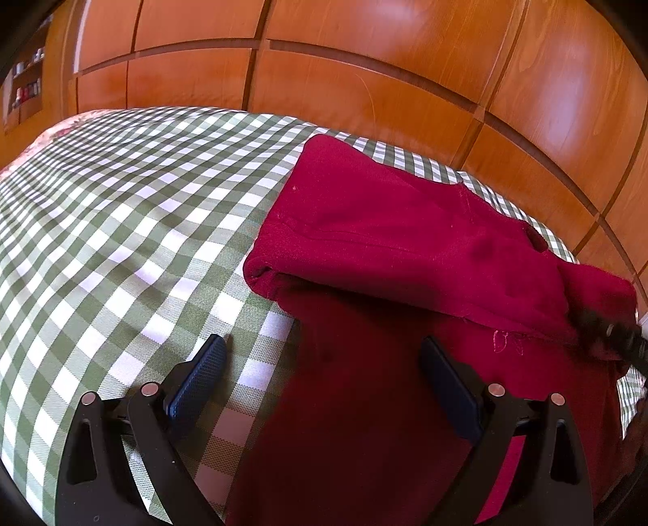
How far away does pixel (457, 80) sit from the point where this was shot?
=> ~25.1 cm
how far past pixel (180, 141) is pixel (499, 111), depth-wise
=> ~3.4 cm
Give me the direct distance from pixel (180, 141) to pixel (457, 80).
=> ~39.7 cm
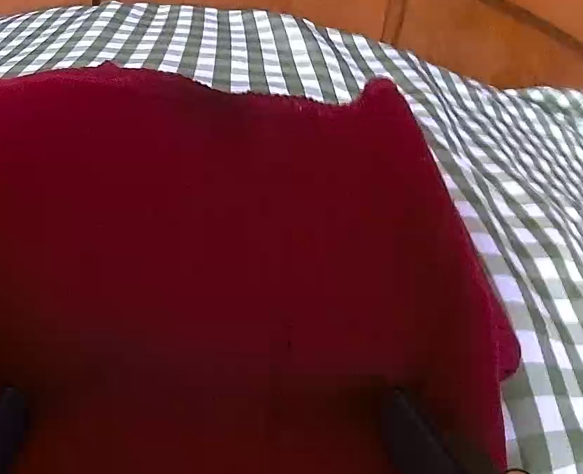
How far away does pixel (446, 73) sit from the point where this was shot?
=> ~45.7 cm
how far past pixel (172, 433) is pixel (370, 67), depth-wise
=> ~30.9 cm
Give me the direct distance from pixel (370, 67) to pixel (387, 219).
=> ~31.5 cm
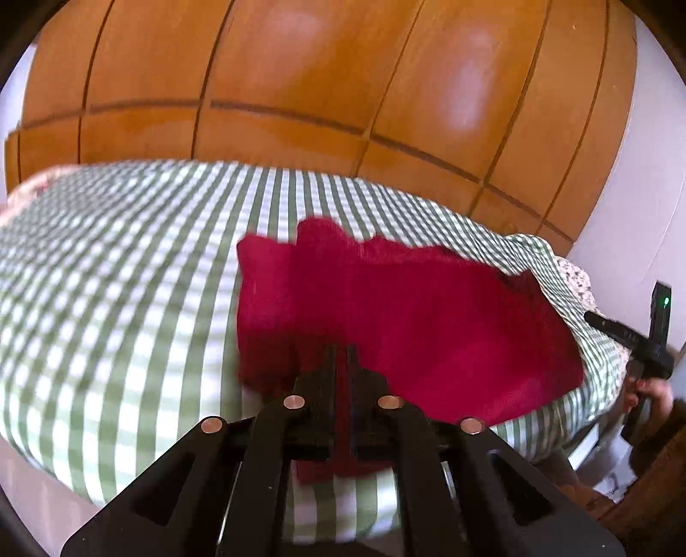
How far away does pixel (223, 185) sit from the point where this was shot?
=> ~39.9 cm
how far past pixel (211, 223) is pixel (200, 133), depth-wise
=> ~14.3 cm
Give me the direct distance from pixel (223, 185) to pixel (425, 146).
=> ~47.6 cm
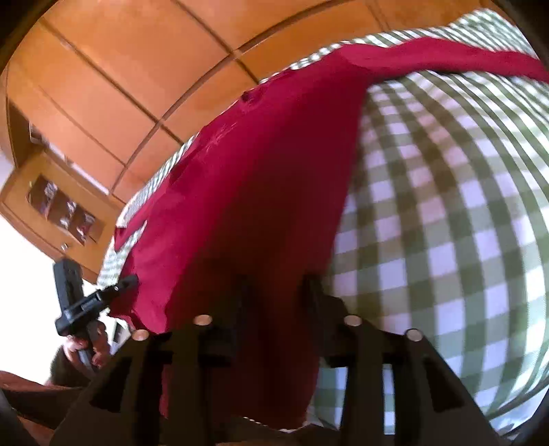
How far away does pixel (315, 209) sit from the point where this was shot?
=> ~14.2 cm
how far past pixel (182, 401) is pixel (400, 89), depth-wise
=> ~13.1 cm
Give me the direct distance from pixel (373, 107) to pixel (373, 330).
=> ~21.7 cm
